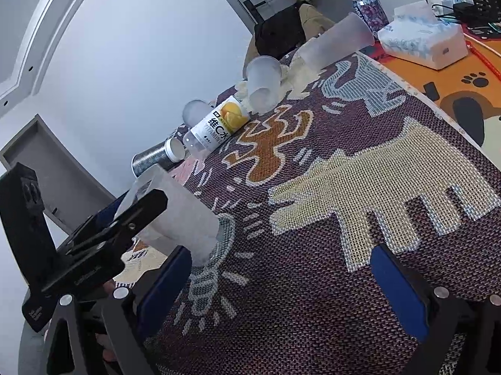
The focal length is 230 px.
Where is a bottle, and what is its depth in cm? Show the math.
Pixel: (215, 130)
Edges: (205, 116), (226, 141)
Size in pixels = sqrt((226 - 205)^2 + (141 - 116)^2) = 33 px
Real size ≈ 6.2 cm
Depth = focal length * real size / size in pixels = 230 * 6.2 / 33 = 43.2 cm
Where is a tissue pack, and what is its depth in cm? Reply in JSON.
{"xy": [416, 37], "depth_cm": 22.9}
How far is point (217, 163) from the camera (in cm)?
38.2
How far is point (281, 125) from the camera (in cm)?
34.4
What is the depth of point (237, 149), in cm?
37.6
